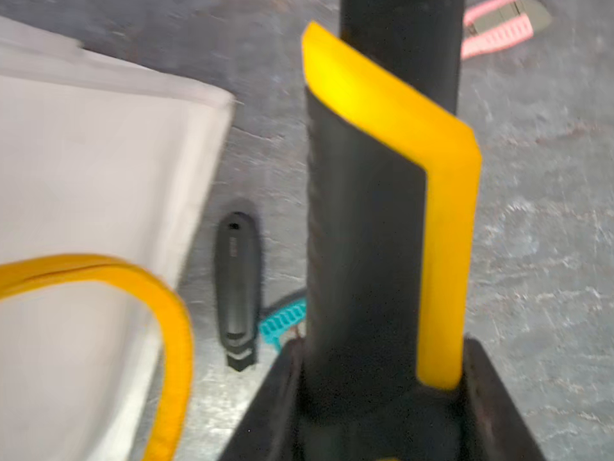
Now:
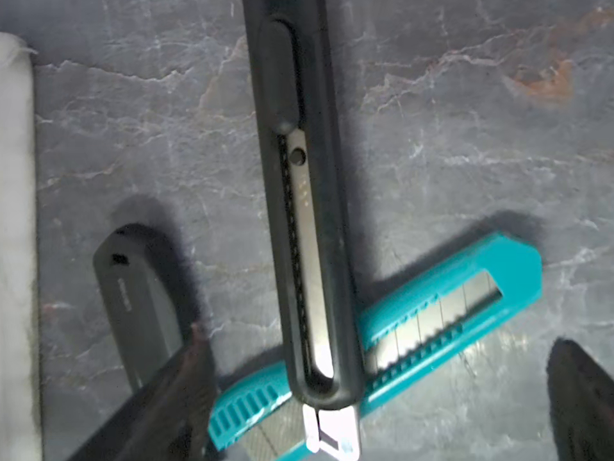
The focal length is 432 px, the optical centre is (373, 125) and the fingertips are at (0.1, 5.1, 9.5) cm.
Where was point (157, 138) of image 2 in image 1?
[261, 168]
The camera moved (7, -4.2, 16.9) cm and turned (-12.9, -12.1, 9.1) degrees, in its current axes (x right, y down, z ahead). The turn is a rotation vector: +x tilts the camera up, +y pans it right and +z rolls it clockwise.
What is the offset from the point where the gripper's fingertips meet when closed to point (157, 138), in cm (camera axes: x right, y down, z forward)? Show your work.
In image 1: (261, 168)
Lens distortion: small
Corrected for the turn = (261, 168) rotated by (12.9, 12.1, -9.1) degrees = (355, 80)
Parallax in x = 355 - 157 = 198 px
Pixels from centre = 355 - 373 = -18 px
Depth = (focal length * move right - pixels from centre * move ahead) / parallax = (432 * 7 - (-18) * 16.9) / 198 = (3024 - (-304.2)) / 198 = 3328.2 / 198 = 16.8 cm
Right of the camera = (x - centre x) * depth / focal length = (157 - 373) * 16.8 / 432 = -8.4 cm
Down from the camera = (y - centre y) * depth / focal length = (138 - 125) * 16.8 / 432 = 0.5 cm
Offset = (right, down, depth) - fingertips = (-8.4, 0.5, 16.8) - (0.1, 5.1, 9.5) = (-8.5, -4.6, 7.3) cm
Between the fingers? no
